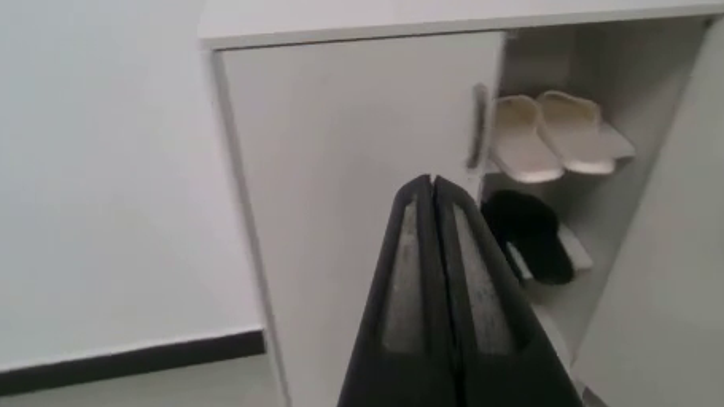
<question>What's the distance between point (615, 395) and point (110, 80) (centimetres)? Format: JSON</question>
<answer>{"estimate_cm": 81.7}</answer>
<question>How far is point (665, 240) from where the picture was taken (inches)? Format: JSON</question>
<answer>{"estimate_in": 23.1}</answer>
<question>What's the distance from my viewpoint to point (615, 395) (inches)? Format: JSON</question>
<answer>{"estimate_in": 29.4}</answer>
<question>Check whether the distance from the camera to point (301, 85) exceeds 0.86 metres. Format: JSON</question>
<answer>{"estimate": false}</answer>
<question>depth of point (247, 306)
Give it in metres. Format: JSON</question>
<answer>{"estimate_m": 0.935}</answer>
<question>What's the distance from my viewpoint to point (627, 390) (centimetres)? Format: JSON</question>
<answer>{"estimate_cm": 72.1}</answer>
